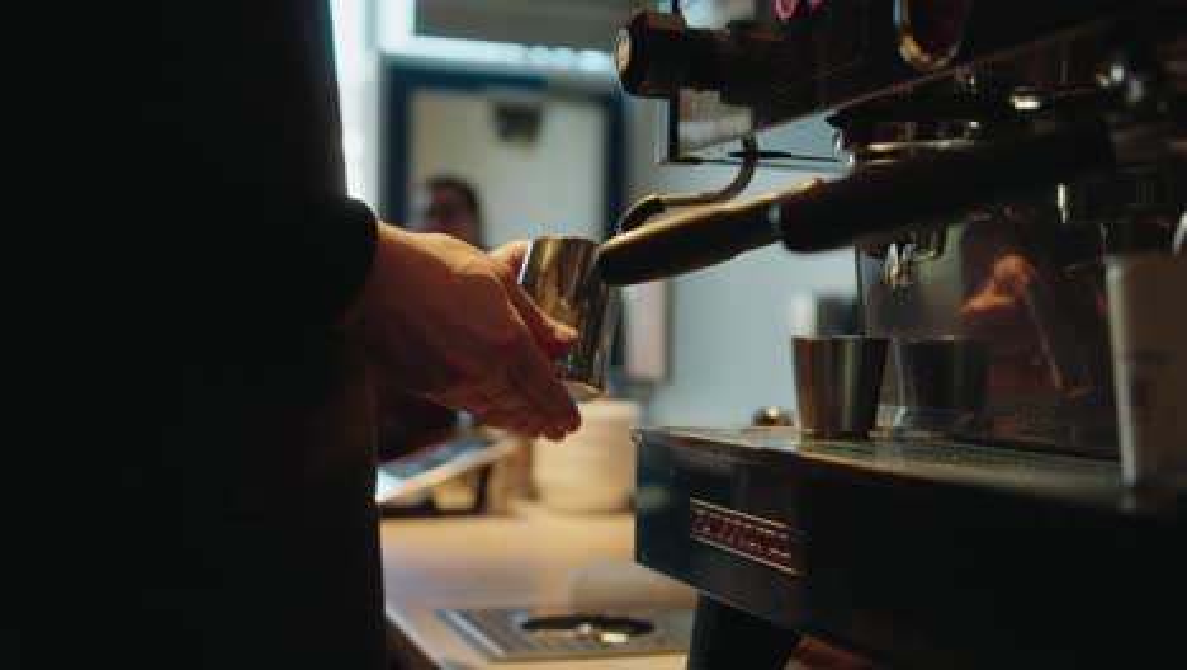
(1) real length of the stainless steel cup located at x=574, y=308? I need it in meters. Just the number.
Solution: 0.088
